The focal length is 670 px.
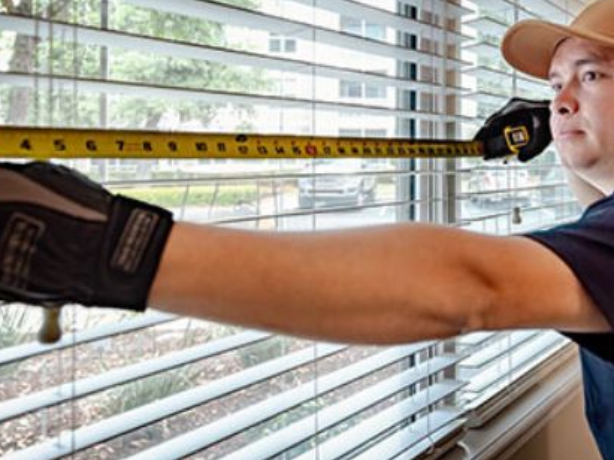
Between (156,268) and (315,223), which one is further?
(315,223)

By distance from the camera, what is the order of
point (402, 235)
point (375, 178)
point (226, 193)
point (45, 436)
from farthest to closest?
point (375, 178)
point (226, 193)
point (45, 436)
point (402, 235)

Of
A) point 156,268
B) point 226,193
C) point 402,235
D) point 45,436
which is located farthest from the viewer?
point 226,193

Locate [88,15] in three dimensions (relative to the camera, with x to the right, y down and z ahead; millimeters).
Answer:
(-254, -250, 786)

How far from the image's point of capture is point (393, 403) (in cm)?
138

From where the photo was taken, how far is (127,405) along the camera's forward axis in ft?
2.96

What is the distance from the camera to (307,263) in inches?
23.6

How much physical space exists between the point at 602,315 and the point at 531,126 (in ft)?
2.41

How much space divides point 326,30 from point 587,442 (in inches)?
63.8

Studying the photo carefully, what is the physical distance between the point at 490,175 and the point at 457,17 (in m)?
0.42

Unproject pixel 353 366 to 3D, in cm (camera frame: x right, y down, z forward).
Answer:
(8, 24, 118)

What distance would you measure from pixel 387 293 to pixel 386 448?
2.45 ft

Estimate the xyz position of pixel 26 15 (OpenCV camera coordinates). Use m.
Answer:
(-0.29, -0.22, 0.70)

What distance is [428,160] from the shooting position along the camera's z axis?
4.74 feet

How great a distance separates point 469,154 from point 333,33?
441mm

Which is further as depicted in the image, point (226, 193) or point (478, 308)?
point (226, 193)

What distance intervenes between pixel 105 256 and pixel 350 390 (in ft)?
2.71

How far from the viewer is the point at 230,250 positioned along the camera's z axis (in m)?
0.58

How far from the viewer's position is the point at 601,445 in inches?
52.5

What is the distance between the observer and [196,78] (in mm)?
933

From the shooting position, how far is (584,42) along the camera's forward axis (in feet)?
3.99

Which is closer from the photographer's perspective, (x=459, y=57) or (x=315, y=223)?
(x=315, y=223)

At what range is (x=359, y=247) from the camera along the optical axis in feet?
2.07
